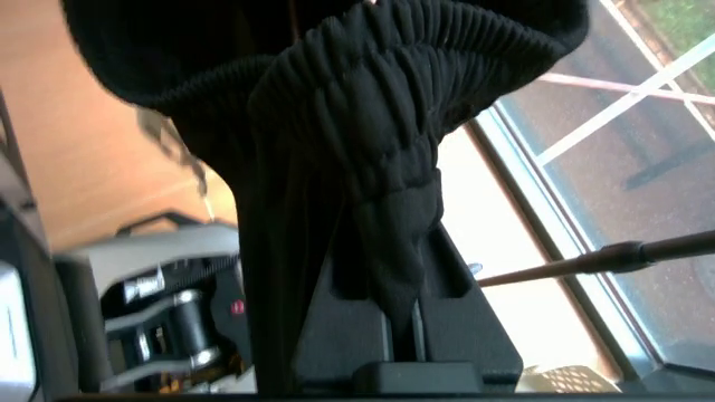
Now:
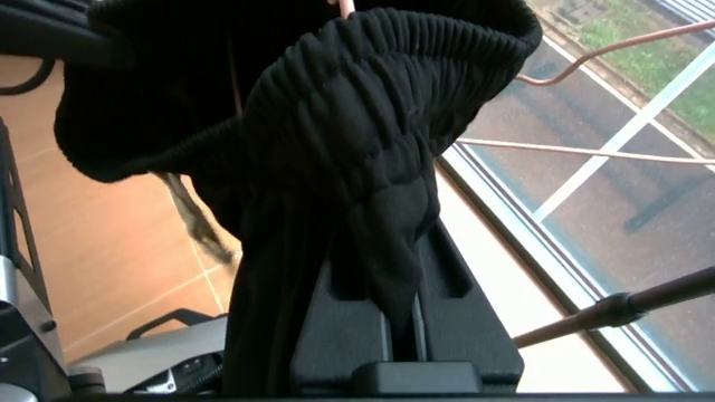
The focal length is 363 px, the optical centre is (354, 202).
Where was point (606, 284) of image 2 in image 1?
[594, 236]
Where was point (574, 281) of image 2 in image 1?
[564, 230]
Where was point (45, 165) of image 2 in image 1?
[22, 43]
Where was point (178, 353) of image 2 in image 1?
[167, 251]
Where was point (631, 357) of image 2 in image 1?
[601, 305]
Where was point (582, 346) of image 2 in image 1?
[557, 290]
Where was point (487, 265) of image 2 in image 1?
[482, 203]
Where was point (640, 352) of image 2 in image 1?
[611, 301]
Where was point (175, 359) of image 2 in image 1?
[165, 255]
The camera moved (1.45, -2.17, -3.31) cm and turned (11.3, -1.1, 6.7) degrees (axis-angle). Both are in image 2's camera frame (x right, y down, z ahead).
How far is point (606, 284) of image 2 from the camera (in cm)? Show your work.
Same point in image 1: (594, 236)
Lens distortion: small
Without the rotation = (594, 236) rotated by (-11.3, 1.1, -6.7) degrees = (619, 281)
Disparity in x = 619 − 606 = 13 px
Pixels from centre = 619 − 354 = 265 px
Depth = (focal length × move right − pixels from centre × move ahead) / disparity = (363 × 1.45 − 265 × (-3.31)) / 13 = (526.35 − (-877.15)) / 13 = 1403.5 / 13 = 108.0 cm
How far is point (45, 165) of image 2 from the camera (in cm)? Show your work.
Same point in image 1: (22, 43)
Lens distortion: small
Without the rotation = (22, 43) rotated by (-11.3, 1.1, -6.7) degrees = (40, 160)
Disparity in x = 40 − 45 = -5 px, too small to triangulate
Depth ≈ 132.3 cm
